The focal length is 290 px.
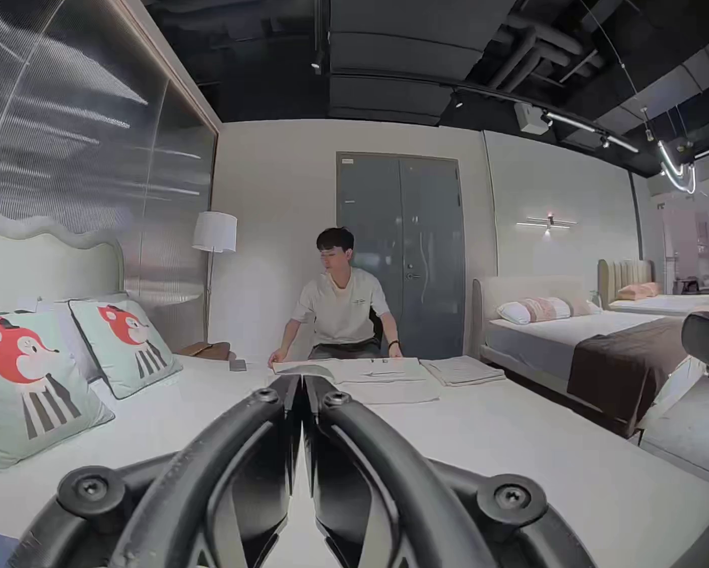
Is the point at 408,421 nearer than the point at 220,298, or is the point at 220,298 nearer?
the point at 408,421

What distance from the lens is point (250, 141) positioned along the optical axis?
2.83 metres

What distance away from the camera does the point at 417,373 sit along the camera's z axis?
3.993 ft

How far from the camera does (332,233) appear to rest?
1574 millimetres

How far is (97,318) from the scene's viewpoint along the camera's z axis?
2.460 ft

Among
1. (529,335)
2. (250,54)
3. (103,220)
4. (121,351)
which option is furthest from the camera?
(250,54)

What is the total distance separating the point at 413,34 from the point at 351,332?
7.344 ft

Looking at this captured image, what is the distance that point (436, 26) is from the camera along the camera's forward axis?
1518 millimetres

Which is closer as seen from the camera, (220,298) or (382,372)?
(382,372)

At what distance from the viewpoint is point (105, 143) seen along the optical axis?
3.424ft

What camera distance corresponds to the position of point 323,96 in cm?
291.4

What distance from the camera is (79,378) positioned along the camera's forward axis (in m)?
0.51

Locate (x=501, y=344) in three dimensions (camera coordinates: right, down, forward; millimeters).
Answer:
(1441, 599, 2564)

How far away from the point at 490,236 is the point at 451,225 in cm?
53.0

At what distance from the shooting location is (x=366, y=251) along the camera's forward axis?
9.805ft

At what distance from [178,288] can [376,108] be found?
8.986 ft

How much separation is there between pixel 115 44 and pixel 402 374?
2.45m

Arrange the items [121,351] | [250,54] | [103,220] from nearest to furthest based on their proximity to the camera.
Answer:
[121,351]
[103,220]
[250,54]

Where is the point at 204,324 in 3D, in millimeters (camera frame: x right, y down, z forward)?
(-1501, 439, 2617)

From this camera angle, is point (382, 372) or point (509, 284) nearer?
point (382, 372)

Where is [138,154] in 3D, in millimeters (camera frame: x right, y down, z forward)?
(-1422, -852, 1396)

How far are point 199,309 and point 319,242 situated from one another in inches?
66.01

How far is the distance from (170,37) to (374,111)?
2626mm
